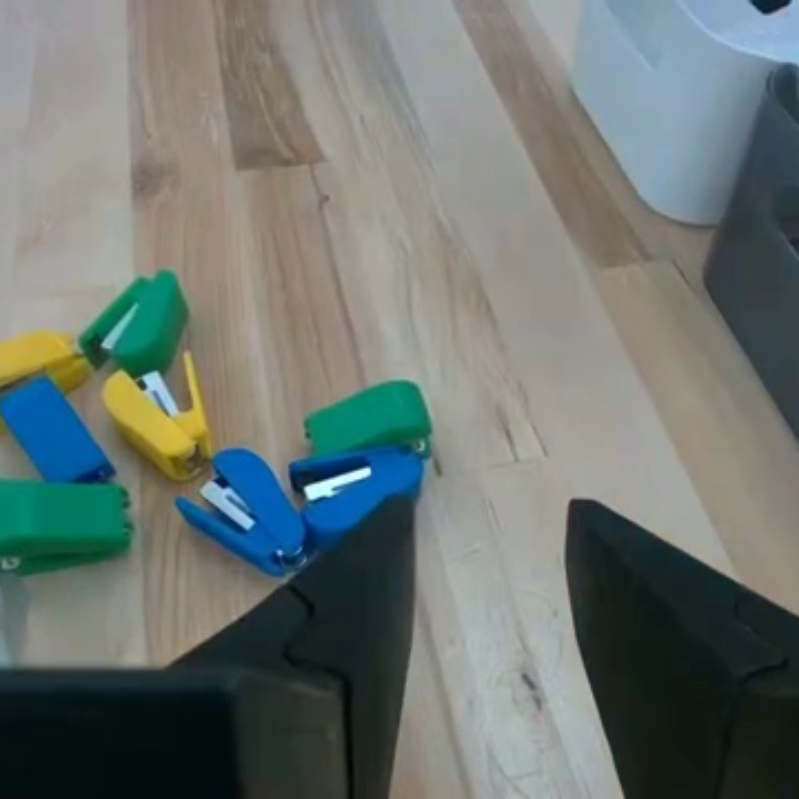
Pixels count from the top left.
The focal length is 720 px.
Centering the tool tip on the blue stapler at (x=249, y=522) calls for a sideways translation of 61 mm left.
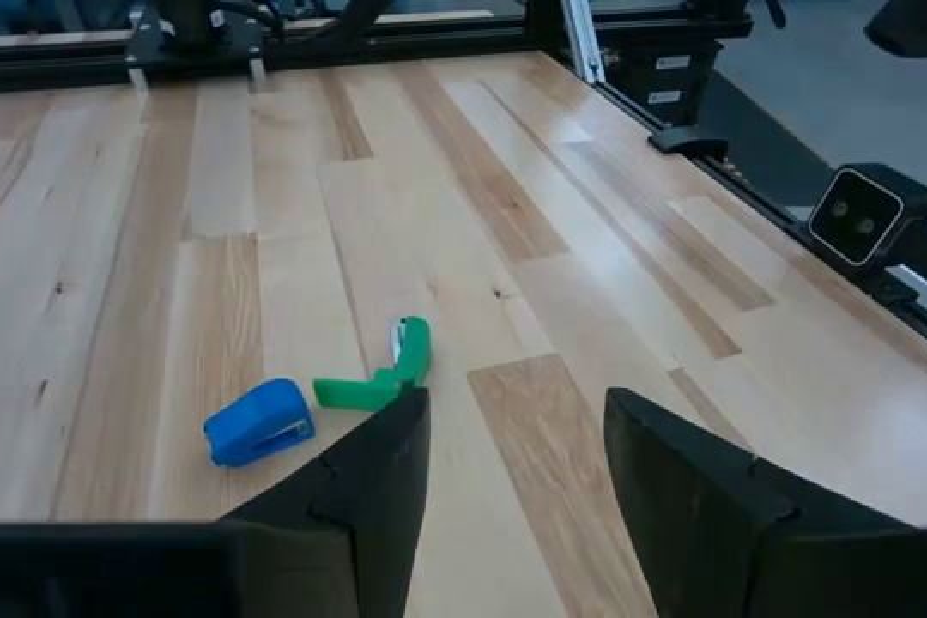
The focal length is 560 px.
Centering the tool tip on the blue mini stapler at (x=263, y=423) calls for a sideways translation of 89 mm left.
